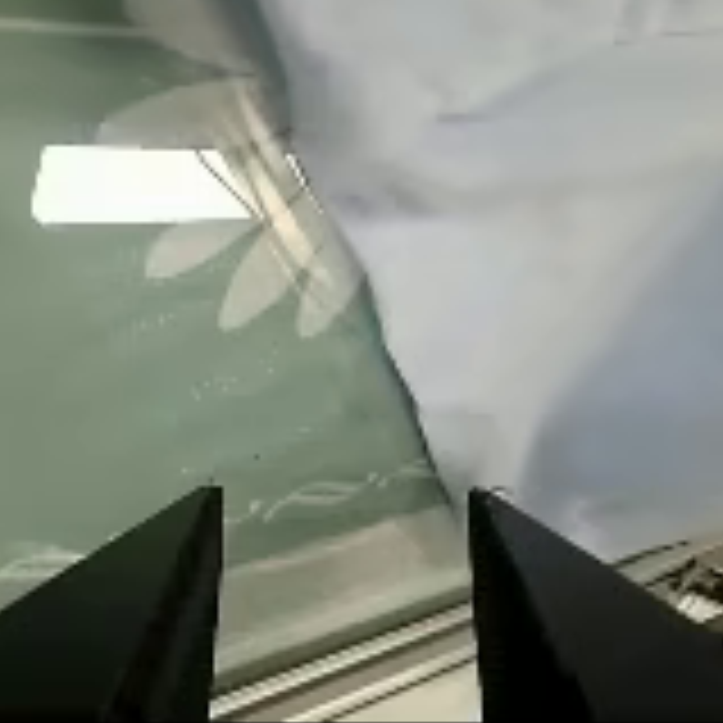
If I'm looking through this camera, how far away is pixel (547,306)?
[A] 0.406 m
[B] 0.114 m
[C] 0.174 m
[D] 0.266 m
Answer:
D
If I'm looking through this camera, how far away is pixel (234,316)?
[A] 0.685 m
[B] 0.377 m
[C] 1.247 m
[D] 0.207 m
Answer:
D
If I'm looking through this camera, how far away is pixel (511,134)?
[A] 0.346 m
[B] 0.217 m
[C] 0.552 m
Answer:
B
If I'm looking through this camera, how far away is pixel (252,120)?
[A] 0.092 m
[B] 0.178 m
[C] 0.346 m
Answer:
B
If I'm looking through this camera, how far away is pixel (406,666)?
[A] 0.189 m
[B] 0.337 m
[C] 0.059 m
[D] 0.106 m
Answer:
B
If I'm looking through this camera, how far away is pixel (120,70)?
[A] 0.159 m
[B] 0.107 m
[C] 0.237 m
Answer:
A
